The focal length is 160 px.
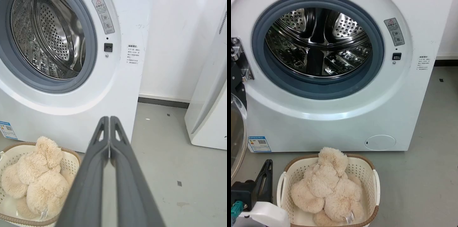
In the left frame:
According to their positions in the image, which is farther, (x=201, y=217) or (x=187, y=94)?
(x=187, y=94)

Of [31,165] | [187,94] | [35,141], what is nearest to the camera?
[31,165]

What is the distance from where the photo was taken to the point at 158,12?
2.401ft

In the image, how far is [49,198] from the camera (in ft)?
1.488

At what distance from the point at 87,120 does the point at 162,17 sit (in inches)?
24.42

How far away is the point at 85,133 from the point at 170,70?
614mm

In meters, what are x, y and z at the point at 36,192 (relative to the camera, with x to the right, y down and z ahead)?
(-0.234, 0.240, 0.454)

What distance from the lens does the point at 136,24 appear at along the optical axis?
348mm

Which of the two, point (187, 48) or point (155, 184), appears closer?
point (155, 184)

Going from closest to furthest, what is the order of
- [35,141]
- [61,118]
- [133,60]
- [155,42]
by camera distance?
[133,60]
[61,118]
[35,141]
[155,42]

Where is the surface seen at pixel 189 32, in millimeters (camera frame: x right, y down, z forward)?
(373, -396, 762)

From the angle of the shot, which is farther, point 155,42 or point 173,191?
point 155,42

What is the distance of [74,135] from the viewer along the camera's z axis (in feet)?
2.015

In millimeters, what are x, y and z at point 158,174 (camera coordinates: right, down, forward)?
(187, 253, 652)

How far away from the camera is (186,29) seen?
75.4cm

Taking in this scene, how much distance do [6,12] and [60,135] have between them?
45.4 centimetres

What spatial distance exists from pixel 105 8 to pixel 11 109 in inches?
20.03

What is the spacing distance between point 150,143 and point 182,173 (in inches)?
7.44

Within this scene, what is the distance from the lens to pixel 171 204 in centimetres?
55.8

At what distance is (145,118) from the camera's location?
934mm

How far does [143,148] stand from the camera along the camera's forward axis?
0.756m

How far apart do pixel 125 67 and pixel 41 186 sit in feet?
1.415

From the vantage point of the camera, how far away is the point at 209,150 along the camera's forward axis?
2.481 ft
